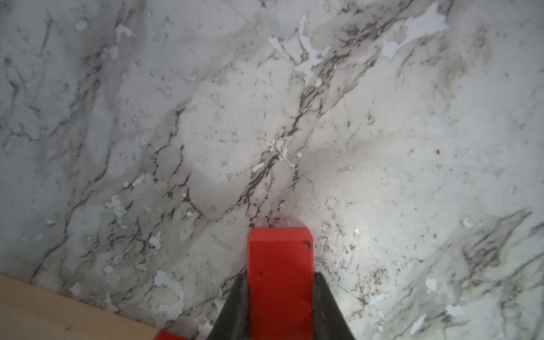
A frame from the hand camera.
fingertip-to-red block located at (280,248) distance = 0.026 meters.
